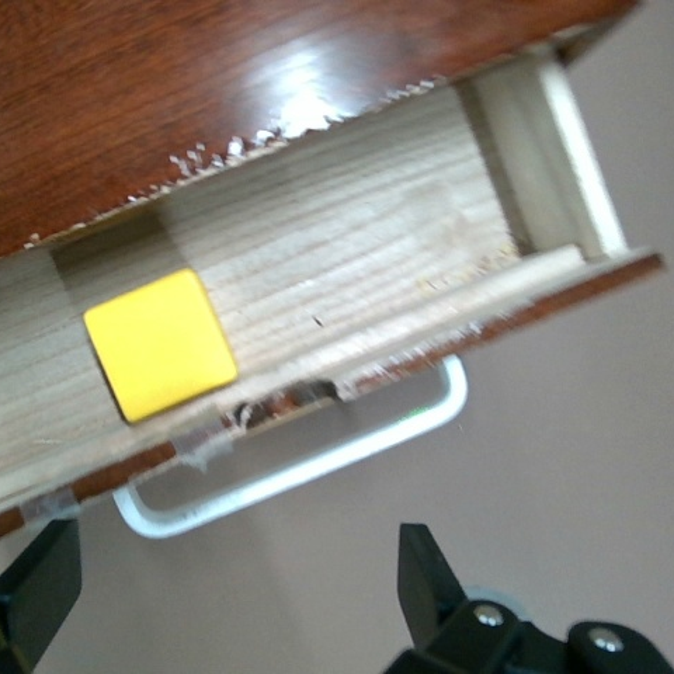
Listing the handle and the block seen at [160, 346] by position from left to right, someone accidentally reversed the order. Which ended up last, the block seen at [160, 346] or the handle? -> the block
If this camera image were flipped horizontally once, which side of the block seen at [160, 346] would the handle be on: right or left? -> left
